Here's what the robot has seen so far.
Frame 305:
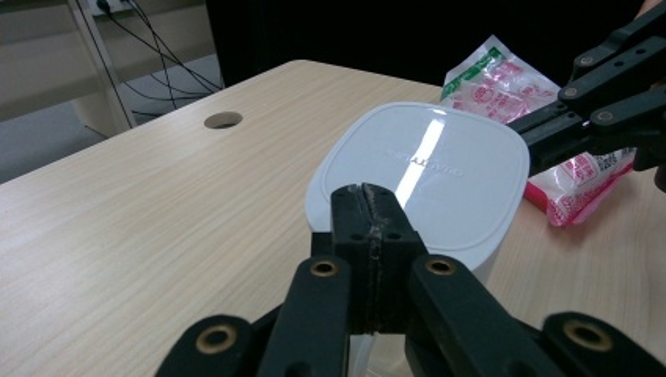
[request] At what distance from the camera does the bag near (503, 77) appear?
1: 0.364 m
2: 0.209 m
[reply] 1: 0.364 m
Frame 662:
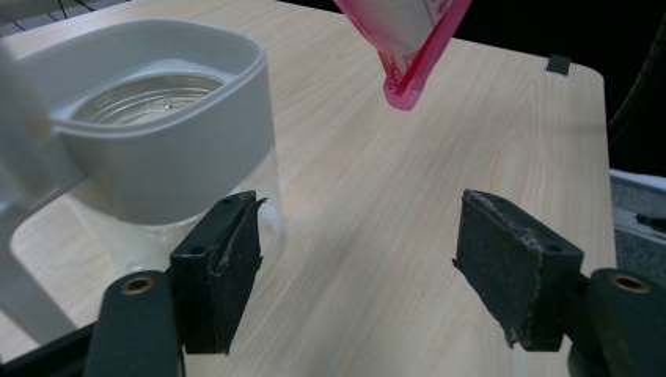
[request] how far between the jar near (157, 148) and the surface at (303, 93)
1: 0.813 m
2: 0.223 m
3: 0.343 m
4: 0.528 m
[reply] 2: 0.223 m
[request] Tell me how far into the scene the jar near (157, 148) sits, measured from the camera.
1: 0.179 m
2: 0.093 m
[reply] 2: 0.093 m
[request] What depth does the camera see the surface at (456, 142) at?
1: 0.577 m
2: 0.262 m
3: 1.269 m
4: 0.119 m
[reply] 2: 0.262 m
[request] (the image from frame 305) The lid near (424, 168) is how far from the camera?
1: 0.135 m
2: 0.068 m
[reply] 1: 0.135 m
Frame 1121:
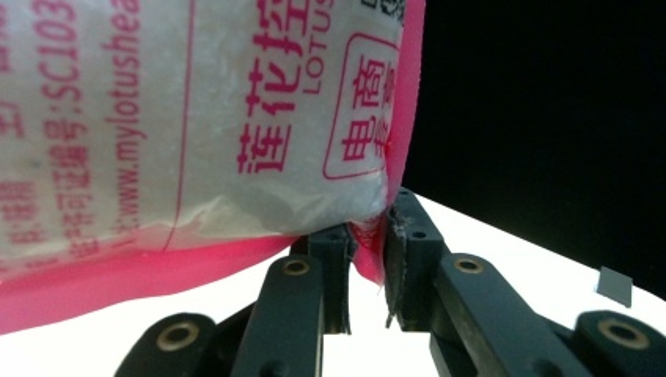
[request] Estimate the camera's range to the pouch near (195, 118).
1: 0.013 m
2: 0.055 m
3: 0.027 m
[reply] 2: 0.055 m
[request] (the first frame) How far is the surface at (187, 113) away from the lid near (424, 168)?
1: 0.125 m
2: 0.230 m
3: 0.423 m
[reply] 3: 0.423 m
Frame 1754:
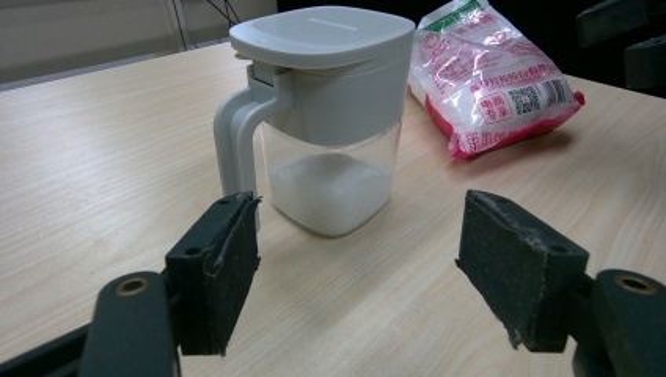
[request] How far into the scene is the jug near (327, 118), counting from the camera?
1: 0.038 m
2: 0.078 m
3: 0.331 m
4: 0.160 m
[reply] 4: 0.160 m
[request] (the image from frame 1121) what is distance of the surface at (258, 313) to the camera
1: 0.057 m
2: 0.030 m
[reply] 1: 0.057 m
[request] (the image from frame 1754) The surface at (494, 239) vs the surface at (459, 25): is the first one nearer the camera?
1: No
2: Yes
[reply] 2: Yes
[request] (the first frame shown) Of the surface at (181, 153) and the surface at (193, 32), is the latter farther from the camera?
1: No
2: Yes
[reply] 2: Yes
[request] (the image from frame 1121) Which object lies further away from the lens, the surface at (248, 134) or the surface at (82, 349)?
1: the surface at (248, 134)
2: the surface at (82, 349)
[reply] 2: the surface at (82, 349)
